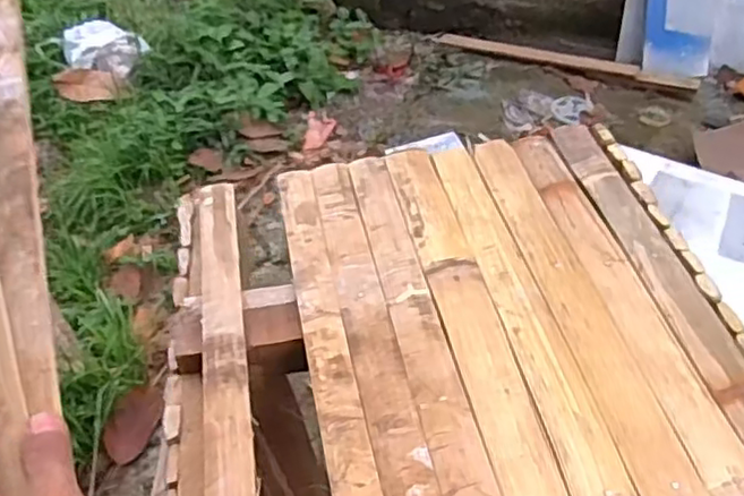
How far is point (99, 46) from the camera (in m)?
1.460
